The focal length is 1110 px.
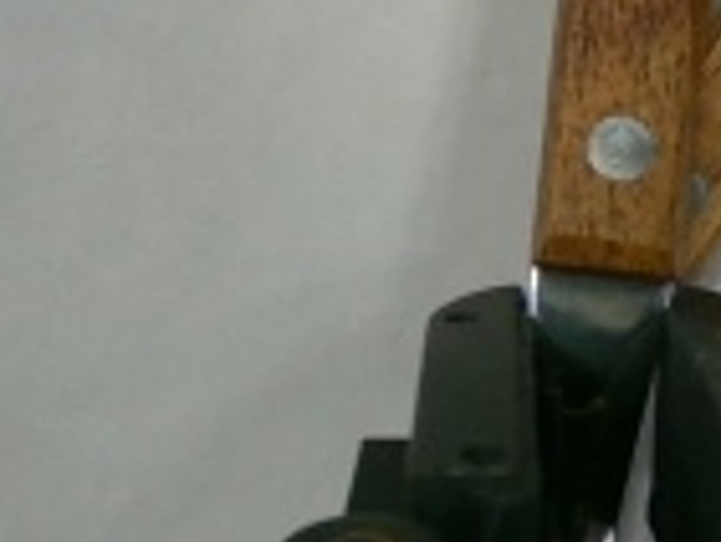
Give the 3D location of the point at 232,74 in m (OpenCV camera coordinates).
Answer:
(-0.013, -0.021, 0.123)

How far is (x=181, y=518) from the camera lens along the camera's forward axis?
0.119m

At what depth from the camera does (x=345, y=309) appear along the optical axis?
11.9 cm

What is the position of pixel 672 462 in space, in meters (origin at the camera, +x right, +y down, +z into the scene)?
(0.025, 0.015, 0.085)

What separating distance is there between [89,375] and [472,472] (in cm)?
6.3

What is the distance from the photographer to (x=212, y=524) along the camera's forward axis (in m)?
0.119

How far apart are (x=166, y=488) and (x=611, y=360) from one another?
5.3cm

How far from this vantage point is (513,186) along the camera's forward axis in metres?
0.118

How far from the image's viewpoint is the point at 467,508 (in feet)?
0.226

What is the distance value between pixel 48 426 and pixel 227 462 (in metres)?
0.020

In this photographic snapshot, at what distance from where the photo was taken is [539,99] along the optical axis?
0.118 m

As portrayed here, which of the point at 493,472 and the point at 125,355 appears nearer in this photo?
the point at 493,472

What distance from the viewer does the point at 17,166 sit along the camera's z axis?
0.412 feet

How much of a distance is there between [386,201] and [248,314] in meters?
0.019

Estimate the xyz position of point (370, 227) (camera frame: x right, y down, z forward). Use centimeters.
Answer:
(0.2, -0.5, 12.0)

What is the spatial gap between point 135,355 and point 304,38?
38 mm

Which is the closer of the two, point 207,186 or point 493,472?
point 493,472

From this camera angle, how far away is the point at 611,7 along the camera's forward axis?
10.0 centimetres

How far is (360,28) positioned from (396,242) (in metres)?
0.024

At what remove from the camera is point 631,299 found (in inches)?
3.49
